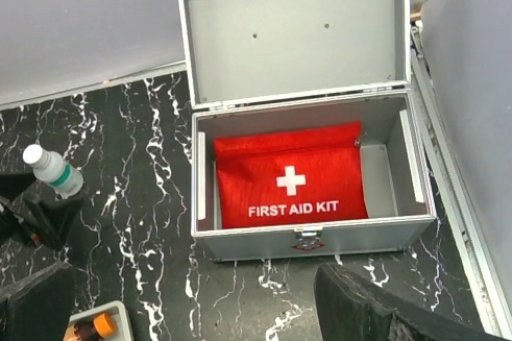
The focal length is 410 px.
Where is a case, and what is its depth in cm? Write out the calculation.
Location: (297, 48)
Endpoints: (193, 116), (412, 102)
Size in pixels = sqrt((412 - 193)**2 + (116 - 102)**2) = 219 px
Physical size ~ 25.1 cm
Depth = focal length * physical size / size in pixels = 410 * 25.1 / 219 = 47.0 cm
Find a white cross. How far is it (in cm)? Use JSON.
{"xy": [291, 180], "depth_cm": 52.0}
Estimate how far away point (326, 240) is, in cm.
46.9
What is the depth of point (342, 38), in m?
0.49
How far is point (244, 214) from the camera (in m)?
0.54
